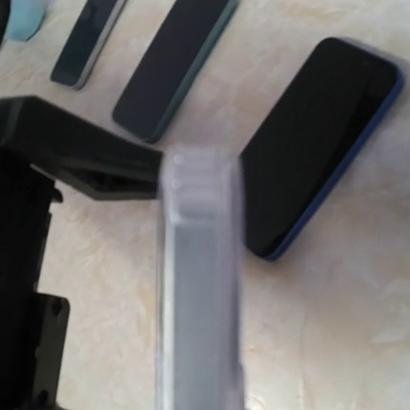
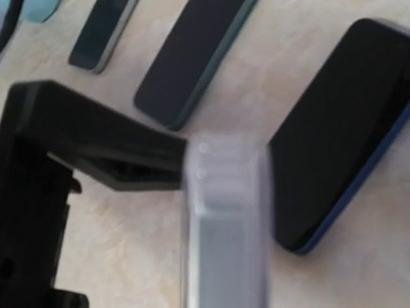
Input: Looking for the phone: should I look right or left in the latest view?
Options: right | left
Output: right
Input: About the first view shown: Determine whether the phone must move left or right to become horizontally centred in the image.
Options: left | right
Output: left
